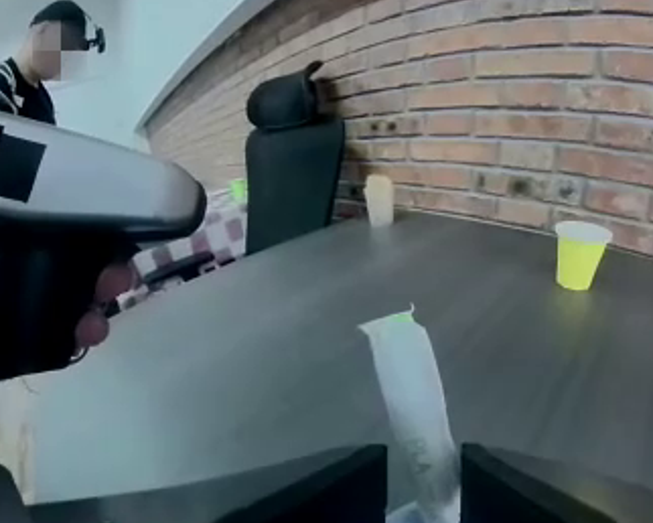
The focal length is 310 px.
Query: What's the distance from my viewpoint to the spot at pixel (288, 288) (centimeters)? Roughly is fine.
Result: 46 centimeters.
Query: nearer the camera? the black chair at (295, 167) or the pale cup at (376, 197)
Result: The pale cup.
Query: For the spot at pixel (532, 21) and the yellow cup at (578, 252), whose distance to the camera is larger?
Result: The spot at pixel (532, 21).
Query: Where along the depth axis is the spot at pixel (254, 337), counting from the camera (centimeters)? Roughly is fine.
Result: 36 centimeters.
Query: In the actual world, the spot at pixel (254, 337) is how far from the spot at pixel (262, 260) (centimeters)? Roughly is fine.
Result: 24 centimeters.
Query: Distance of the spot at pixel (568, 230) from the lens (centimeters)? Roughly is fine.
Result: 31 centimeters.
